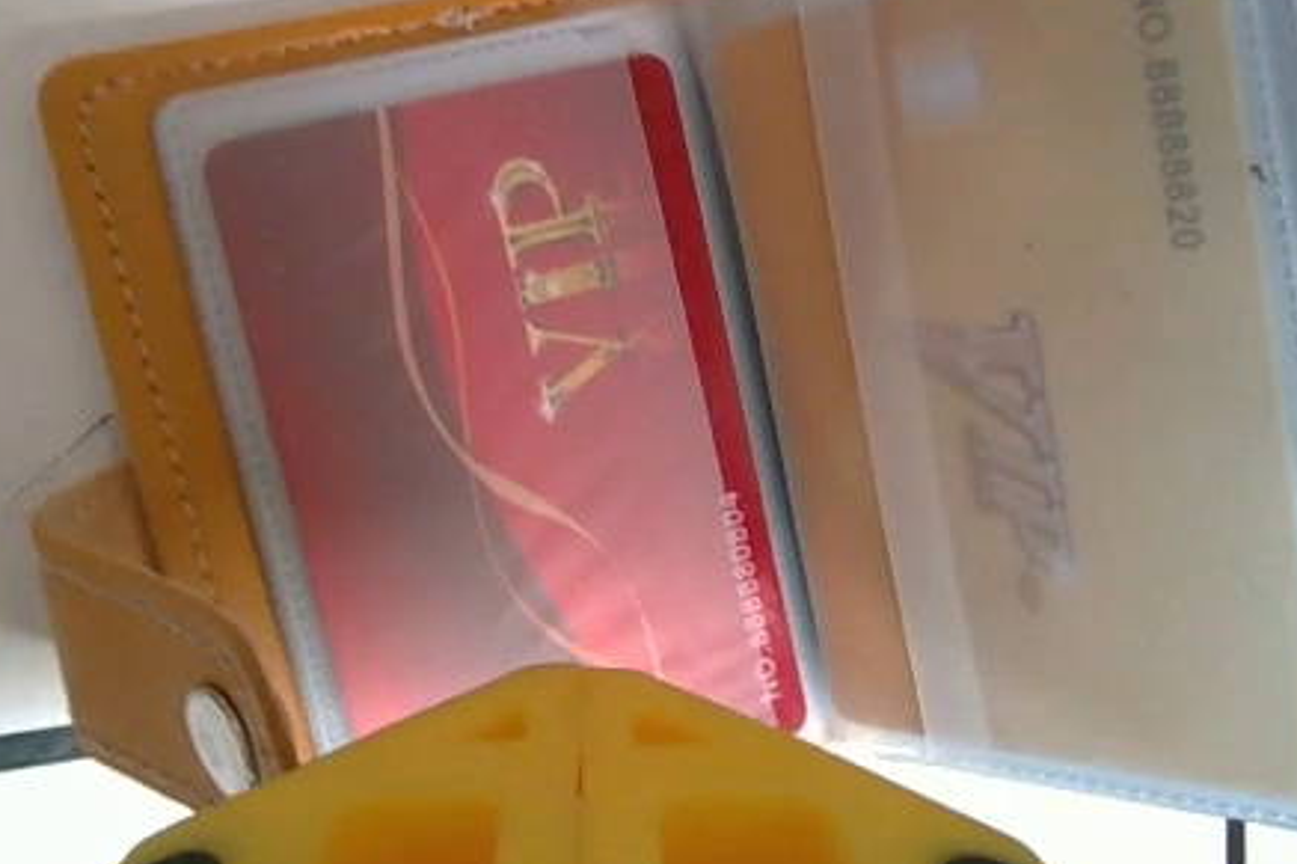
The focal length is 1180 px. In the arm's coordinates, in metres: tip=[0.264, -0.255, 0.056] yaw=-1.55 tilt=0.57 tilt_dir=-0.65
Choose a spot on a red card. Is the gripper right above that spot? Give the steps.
Red card: pixel (482, 408)
Spot straight below the gripper: (465, 615)
Gap right in the image ≈ 0.002 m
Gap up in the image ≈ 0.022 m
Image right, in the arm's axes = (cos(yaw), sin(yaw)) = (cos(-1.55), sin(-1.55)) = (0.021, -1.000)
Image up, in the arm's axes = (-sin(yaw), cos(yaw)) = (1.000, 0.021)
Move = gap right × image right + gap up × image up = 0.002 × (0.021, -1.000) + 0.022 × (1.000, 0.021) = (0.022, -0.002) m
New position = tip + move = (0.264, -0.255) + (0.022, -0.002) = (0.286, -0.257) m
Distance to move = √(0.022² + (-0.002)²) = 0.022 m
Lined up (within 0.02 m)? 0.022 ≥ 0.02, so no
